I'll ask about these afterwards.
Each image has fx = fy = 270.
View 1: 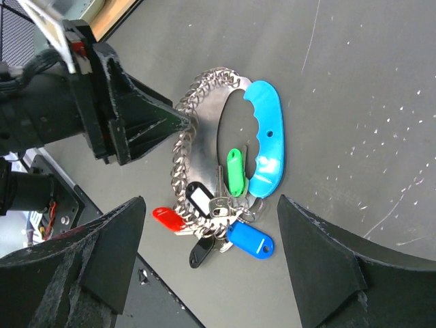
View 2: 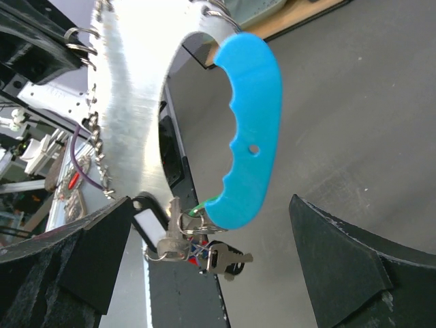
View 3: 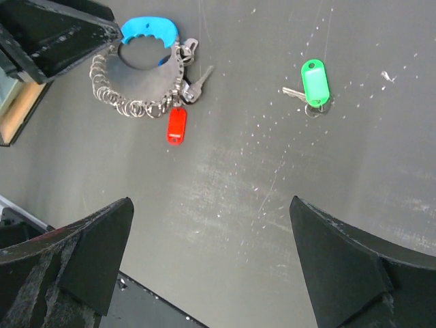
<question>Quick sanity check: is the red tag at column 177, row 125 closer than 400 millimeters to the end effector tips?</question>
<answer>Yes</answer>
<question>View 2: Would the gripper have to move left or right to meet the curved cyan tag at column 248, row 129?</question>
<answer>right</answer>
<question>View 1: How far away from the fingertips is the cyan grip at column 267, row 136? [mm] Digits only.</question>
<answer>124</answer>
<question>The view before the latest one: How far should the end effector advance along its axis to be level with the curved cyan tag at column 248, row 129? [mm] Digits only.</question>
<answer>27</answer>
